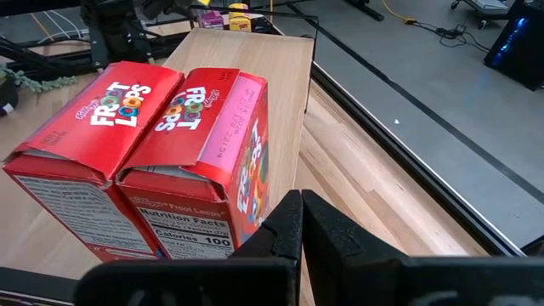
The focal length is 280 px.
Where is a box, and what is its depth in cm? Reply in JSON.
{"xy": [63, 165], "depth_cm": 9.7}
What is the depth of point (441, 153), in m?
1.679
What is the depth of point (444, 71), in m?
2.318
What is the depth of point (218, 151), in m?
0.097
